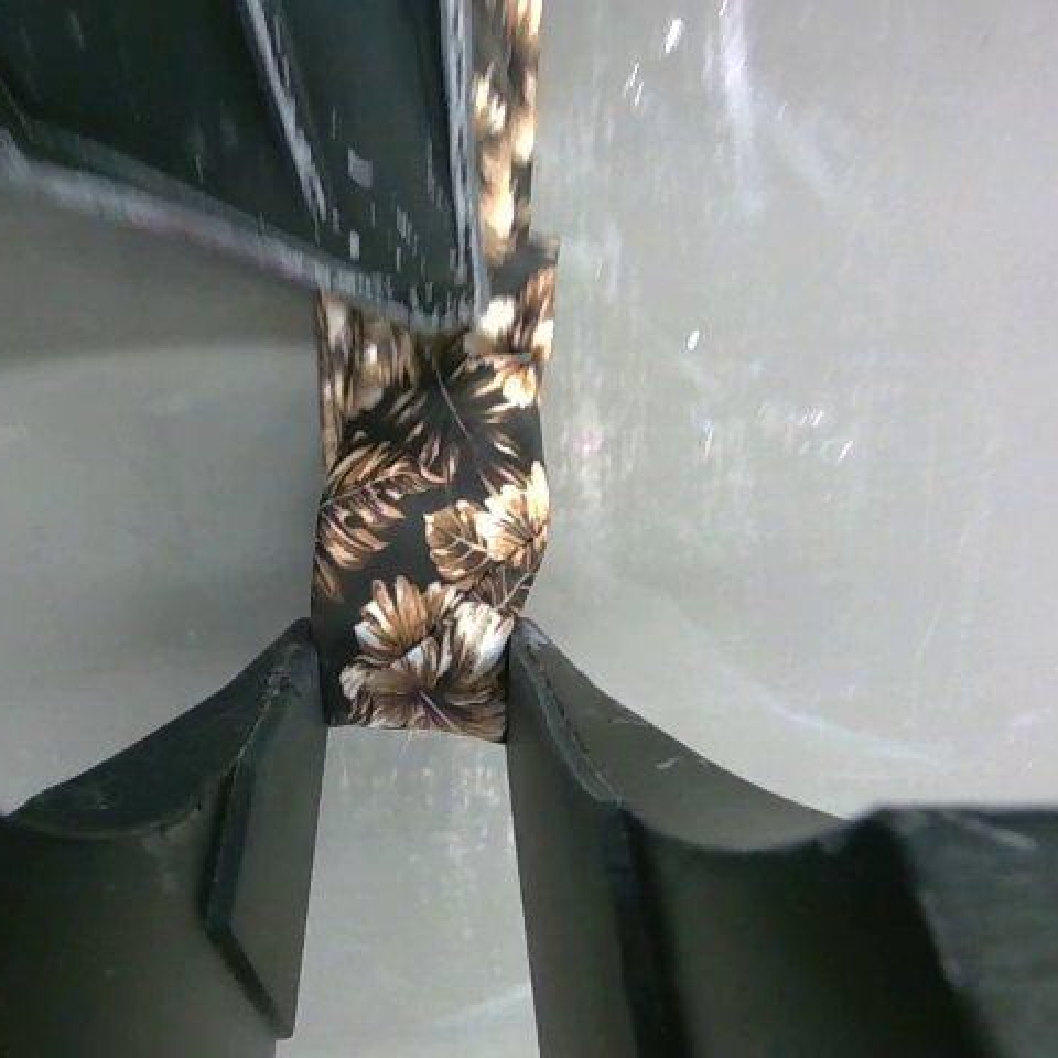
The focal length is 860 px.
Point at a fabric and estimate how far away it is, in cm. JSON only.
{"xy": [433, 508], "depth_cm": 13.6}
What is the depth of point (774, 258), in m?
0.163
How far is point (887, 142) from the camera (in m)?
0.160
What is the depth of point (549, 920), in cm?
8.7
